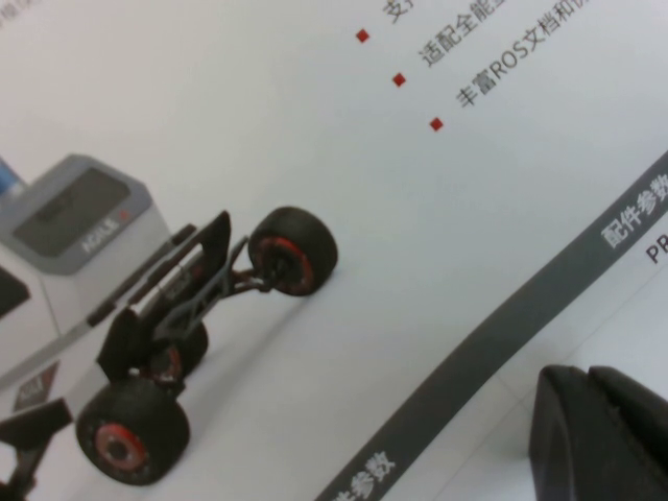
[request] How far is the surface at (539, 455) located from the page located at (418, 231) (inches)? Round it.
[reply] My estimate is 2 in.
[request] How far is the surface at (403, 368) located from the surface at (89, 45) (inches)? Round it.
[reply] My estimate is 4 in.
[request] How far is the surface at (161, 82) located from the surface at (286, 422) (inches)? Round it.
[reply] My estimate is 3 in.
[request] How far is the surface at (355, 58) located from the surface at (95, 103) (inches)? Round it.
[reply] My estimate is 2 in.
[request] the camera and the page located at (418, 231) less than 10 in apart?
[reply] Yes
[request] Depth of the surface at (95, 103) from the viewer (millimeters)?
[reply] I'd estimate 137 mm.
